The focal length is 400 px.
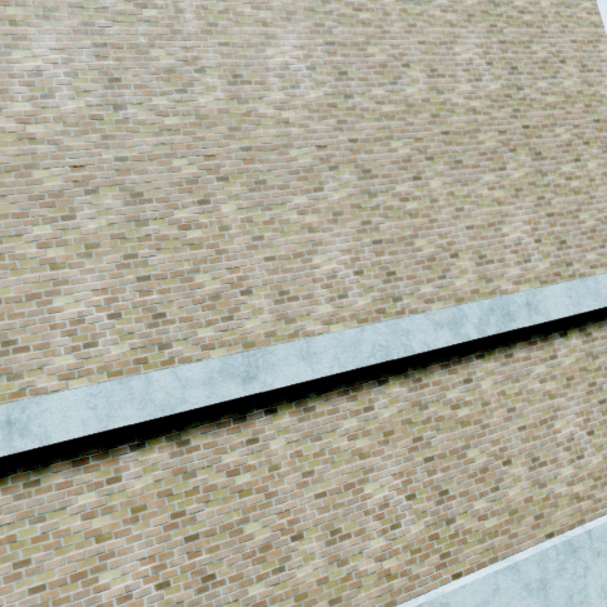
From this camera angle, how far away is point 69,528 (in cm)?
340

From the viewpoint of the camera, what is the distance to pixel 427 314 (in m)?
4.07

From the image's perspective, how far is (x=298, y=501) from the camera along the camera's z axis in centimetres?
369

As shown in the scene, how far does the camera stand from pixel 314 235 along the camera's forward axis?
13.5 feet

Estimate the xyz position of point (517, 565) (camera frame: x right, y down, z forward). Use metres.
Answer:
(2.17, 2.64, 3.80)

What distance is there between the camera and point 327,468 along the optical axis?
378cm

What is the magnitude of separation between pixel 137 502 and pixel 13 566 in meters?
0.94

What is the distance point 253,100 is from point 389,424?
3.60 metres

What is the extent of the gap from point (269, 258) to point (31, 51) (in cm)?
283

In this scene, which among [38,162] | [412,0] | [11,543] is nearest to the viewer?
[11,543]

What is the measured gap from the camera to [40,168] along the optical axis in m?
3.82

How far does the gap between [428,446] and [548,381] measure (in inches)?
65.0

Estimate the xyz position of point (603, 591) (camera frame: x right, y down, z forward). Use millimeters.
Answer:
(3192, 3058, 3901)

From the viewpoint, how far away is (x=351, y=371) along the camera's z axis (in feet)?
13.0

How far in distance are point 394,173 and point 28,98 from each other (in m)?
3.53

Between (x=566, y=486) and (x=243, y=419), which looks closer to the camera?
(x=243, y=419)

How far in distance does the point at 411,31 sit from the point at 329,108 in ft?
5.01

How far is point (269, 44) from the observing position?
14.4 ft

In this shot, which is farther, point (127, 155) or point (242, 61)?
point (242, 61)

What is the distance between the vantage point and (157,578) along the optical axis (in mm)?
3434

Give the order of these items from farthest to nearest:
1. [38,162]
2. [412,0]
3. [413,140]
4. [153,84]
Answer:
[412,0], [413,140], [153,84], [38,162]

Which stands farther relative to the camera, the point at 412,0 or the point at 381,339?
the point at 412,0

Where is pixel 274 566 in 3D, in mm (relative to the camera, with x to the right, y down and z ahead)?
(-241, 2350, 3576)
